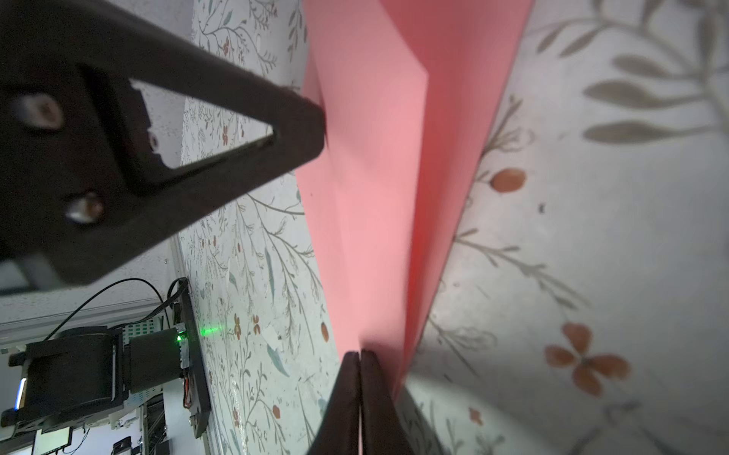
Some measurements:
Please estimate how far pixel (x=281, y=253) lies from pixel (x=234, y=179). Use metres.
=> 0.085 meters.
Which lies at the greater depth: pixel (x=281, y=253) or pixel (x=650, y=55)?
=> Pixel (x=281, y=253).
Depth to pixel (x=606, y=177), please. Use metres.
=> 0.050 meters.
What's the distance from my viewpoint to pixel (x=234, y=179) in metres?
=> 0.075 meters.
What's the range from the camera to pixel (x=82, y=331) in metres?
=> 0.276 meters.
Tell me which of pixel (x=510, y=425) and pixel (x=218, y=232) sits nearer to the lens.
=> Pixel (x=510, y=425).
